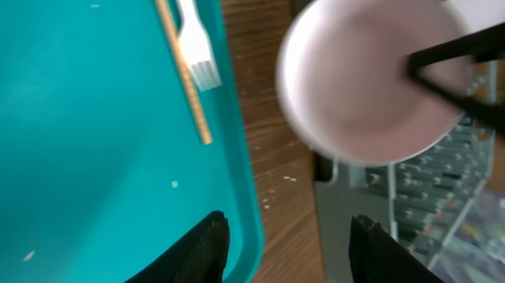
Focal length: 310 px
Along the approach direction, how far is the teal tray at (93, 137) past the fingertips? 10.9 cm
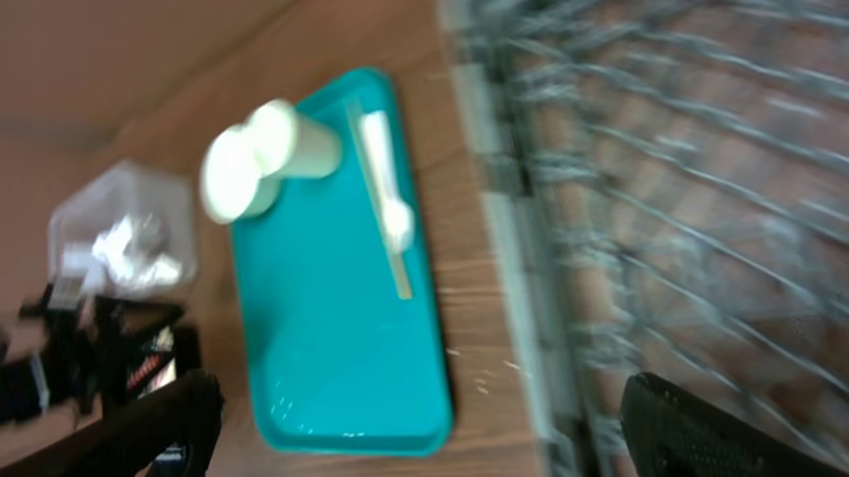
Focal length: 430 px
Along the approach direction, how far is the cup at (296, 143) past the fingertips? 35.8 cm
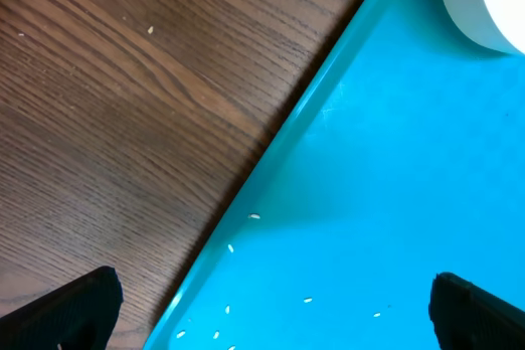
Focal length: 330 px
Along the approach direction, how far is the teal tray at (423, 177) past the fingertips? 11.9 cm
